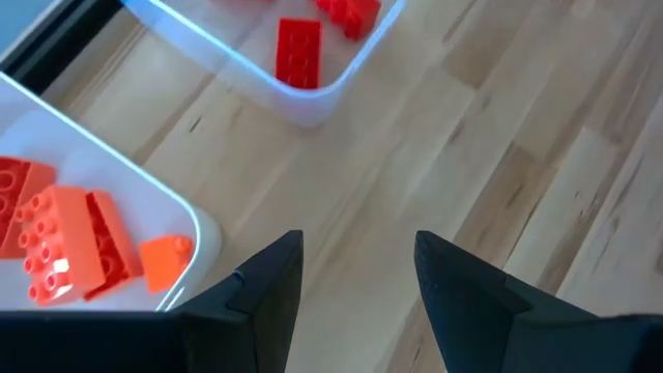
1. distance from point column 591, row 234 to point column 380, row 70 (mm)?
around 208 millimetres
2. Find the depth of point column 431, row 245. (Unit: mm)
around 94 millimetres
3. Point column 197, row 31 or point column 380, row 70, which one's closer?
point column 197, row 31
4. Is distance camera to point column 89, row 293 smaller than 500 millimetres?
yes
5. What's the depth to point column 591, row 234 (mm)?
around 258 millimetres
6. Would you say point column 415, row 68 lies more than 620 millimetres from where the camera is?
no
